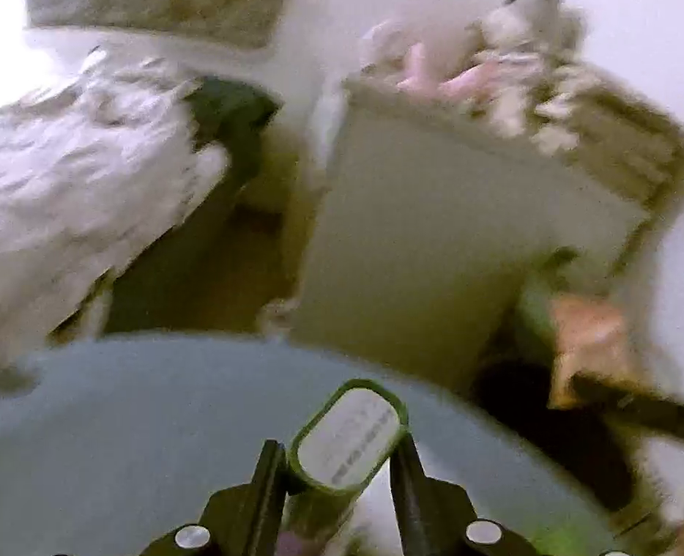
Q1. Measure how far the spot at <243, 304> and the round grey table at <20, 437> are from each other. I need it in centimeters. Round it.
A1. around 111 cm

